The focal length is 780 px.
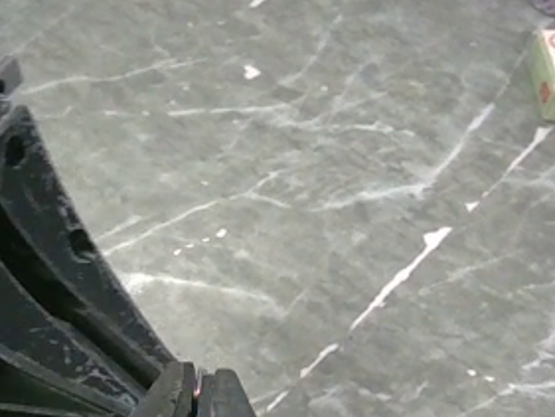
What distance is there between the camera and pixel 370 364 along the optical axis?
452mm

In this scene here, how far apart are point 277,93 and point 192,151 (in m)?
0.08

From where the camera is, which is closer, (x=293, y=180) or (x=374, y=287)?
(x=374, y=287)

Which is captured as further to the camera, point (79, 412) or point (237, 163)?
point (237, 163)

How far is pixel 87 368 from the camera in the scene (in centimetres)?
19.7

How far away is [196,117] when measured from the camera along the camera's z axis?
541 mm

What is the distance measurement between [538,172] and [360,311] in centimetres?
16.5

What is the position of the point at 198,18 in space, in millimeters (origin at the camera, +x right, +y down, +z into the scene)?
(-60, -140, 591)

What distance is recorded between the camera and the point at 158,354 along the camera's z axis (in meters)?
0.21

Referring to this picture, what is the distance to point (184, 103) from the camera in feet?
1.79

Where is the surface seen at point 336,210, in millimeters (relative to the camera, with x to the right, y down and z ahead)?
(38, 2, 508)

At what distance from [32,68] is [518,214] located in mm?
349

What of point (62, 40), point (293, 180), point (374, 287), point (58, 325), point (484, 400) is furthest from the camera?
point (62, 40)

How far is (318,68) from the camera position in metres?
0.57

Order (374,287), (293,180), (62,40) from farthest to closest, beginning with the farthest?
(62,40) > (293,180) > (374,287)

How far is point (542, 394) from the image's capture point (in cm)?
45.0

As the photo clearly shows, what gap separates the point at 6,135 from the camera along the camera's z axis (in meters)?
0.18

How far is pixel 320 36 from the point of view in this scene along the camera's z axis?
1.938ft

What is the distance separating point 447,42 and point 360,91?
8.4 centimetres

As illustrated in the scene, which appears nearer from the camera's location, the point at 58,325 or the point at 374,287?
the point at 58,325

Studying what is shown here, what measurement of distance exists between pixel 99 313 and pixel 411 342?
11.56 inches

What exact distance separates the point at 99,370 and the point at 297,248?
29.8 cm

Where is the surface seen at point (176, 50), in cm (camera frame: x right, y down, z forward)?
(-7.4, -11.3, 57.3)
